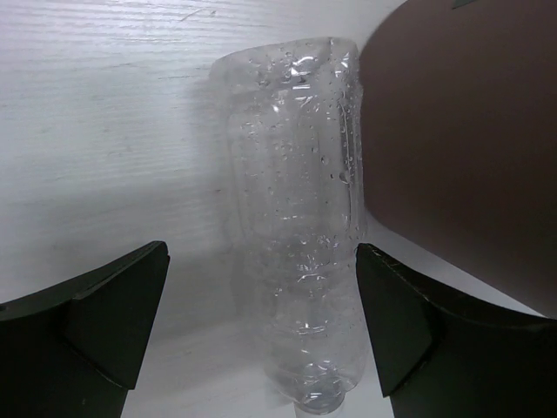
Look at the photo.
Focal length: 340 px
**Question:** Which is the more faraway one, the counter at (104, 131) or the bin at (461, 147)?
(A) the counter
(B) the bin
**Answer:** (A) the counter

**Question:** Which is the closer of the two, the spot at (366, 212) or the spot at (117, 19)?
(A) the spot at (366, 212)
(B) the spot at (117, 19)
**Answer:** (B) the spot at (117, 19)

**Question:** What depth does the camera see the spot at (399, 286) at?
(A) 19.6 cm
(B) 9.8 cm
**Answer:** (B) 9.8 cm

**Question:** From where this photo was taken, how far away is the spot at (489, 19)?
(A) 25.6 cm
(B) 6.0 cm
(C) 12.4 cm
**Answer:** (C) 12.4 cm

